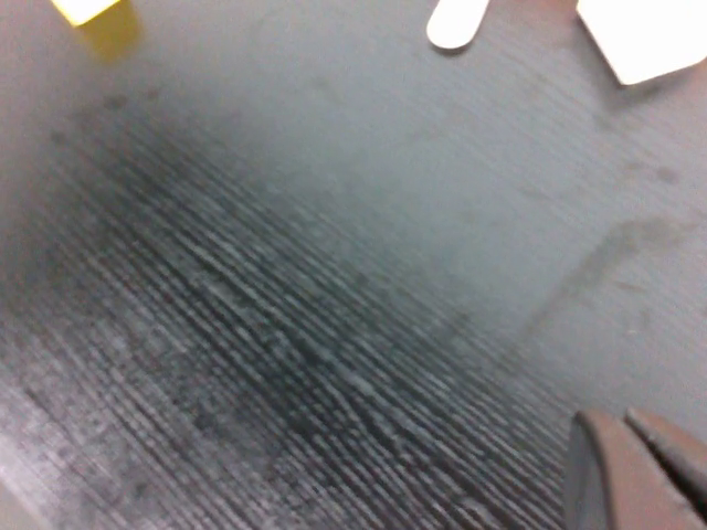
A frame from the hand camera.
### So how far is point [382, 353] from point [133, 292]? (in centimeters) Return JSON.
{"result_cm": 12.5}

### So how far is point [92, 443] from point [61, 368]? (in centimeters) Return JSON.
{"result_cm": 3.9}

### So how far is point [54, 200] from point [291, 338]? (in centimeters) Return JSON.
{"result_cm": 14.4}

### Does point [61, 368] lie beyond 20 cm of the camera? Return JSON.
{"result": true}

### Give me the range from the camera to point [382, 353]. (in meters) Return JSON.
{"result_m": 0.312}

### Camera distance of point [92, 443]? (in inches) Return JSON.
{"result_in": 12.0}

